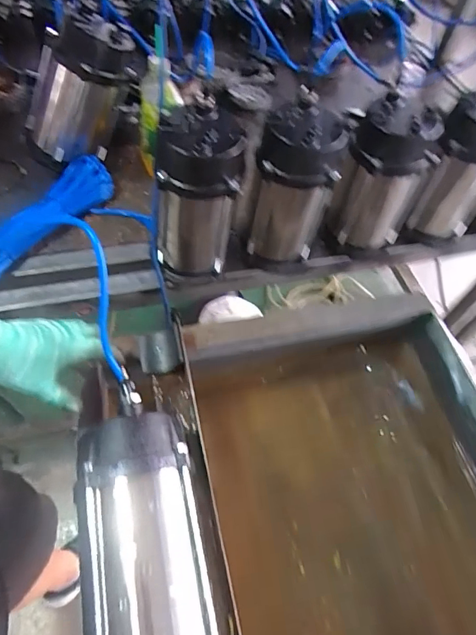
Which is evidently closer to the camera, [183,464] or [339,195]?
[183,464]

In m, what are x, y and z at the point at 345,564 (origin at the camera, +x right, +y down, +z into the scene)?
(0.170, 0.384, 0.716)

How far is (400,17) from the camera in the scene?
1071mm

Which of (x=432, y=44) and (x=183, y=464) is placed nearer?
(x=183, y=464)

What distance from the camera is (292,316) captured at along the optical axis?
2.176 ft

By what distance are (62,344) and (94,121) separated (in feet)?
1.647

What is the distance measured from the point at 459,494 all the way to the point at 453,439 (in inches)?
3.34

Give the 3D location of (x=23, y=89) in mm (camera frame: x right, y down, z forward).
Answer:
(-474, -505, 906)

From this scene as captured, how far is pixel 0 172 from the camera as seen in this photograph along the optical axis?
2.618ft

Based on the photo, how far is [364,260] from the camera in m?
0.783

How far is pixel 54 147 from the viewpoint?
732mm

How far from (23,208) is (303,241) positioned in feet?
1.581

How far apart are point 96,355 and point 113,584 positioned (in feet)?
0.753

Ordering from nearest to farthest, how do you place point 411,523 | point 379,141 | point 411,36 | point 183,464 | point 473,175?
point 183,464 < point 379,141 < point 473,175 < point 411,523 < point 411,36

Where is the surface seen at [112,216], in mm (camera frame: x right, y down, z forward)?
(-227, -185, 765)

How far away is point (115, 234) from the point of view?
2.439ft

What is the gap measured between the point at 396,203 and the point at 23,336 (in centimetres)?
56.1

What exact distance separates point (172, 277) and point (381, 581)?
1.886ft

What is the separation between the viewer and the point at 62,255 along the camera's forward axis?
2.332 ft

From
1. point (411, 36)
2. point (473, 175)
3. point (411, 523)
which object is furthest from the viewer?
point (411, 36)

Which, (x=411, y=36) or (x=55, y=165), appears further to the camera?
(x=411, y=36)

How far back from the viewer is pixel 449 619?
0.691 m

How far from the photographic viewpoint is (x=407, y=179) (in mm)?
623
